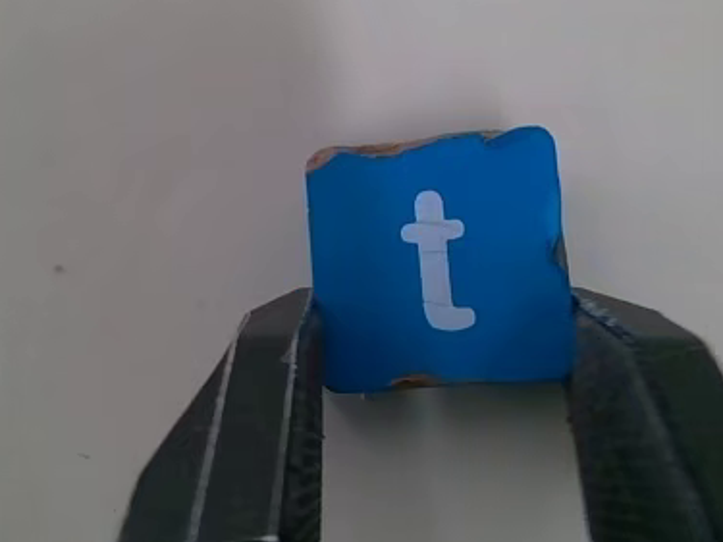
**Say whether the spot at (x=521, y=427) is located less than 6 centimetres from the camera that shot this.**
no

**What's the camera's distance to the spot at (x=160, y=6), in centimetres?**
10

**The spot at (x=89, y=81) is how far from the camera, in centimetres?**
10

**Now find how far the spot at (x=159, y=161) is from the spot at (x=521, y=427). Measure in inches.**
2

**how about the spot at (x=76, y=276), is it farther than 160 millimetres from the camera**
no

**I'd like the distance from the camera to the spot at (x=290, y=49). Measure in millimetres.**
103

